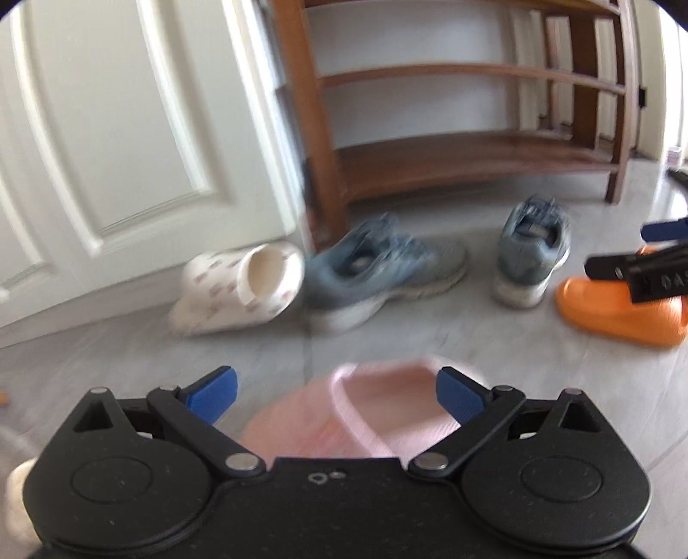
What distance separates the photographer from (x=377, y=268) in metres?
0.36

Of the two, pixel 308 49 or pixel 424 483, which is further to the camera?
pixel 308 49

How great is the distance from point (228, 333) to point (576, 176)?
88.6 centimetres

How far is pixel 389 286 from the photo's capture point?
38.2cm

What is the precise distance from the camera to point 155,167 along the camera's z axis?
351 mm

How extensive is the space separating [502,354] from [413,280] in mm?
144

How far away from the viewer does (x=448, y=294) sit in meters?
0.41

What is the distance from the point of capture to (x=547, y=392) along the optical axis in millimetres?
277

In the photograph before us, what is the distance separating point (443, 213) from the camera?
0.57 metres

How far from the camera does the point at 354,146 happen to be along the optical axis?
2.241ft

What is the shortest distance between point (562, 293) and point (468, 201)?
0.31 metres

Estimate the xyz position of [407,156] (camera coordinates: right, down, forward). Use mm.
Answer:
(133, -267, 581)

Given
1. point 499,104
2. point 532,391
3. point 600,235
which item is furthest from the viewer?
point 499,104

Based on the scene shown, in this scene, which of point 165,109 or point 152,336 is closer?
point 165,109

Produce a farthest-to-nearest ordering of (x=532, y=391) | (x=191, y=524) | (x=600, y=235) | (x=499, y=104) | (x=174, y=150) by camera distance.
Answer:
1. (x=499, y=104)
2. (x=600, y=235)
3. (x=174, y=150)
4. (x=532, y=391)
5. (x=191, y=524)

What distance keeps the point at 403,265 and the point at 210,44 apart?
1.157ft

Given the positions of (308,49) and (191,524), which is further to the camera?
(308,49)

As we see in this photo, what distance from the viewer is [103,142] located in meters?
0.31

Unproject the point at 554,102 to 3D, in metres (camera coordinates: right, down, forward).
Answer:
(0.570, -0.503, 0.591)

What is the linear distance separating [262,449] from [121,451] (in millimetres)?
244

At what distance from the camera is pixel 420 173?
503 millimetres

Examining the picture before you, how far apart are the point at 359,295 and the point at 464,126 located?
0.61 meters

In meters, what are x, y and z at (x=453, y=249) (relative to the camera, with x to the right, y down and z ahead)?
(0.156, -0.060, 0.419)
